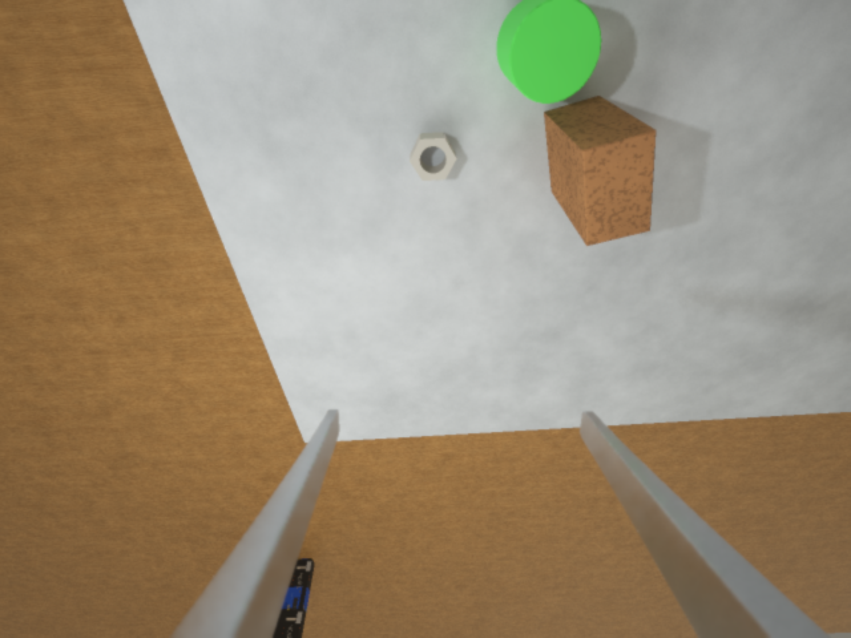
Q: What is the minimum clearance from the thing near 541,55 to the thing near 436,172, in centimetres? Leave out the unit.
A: 6
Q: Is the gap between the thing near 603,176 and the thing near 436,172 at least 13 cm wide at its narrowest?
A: No
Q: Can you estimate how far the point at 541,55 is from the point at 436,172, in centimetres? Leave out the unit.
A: 11
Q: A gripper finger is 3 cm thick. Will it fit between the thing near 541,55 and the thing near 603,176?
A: No
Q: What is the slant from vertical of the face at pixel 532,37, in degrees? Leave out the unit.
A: 90
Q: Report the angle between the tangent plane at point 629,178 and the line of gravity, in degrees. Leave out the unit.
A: 90
